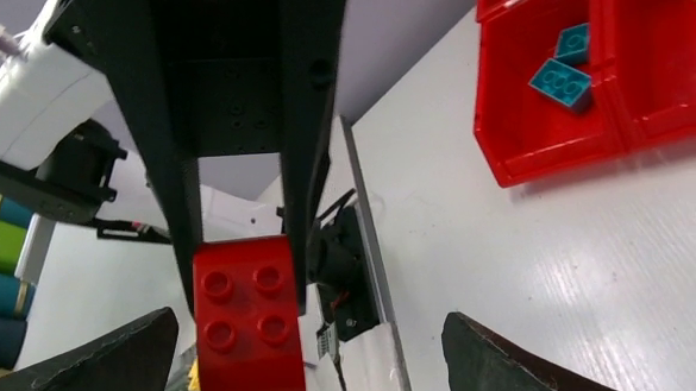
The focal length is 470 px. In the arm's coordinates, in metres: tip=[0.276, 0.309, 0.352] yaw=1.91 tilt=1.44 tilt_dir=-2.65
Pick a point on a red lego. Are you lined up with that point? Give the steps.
Red lego: pixel (245, 294)
Going straight down, the gripper lands at: (308, 319)
Error right in the image ≈ -0.009 m
Error up in the image ≈ 0.006 m
Image right, in the arm's axes = (cos(yaw), sin(yaw)) = (cos(1.91), sin(1.91)) = (-0.333, 0.943)
Image up, in the arm's axes = (-sin(yaw), cos(yaw)) = (-0.943, -0.333)
Move = error right × image right + error up × image up = -0.009 × (-0.333, 0.943) + 0.006 × (-0.943, -0.333) = (-0.003, -0.010) m
Target = tip + move = (0.276, 0.309) + (-0.003, -0.010) = (0.273, 0.299) m
Length of the move = √((-0.003)² + (-0.010)²) = 0.010 m
Lined up (within 0.02 m)? 0.010 < 0.02, so yes
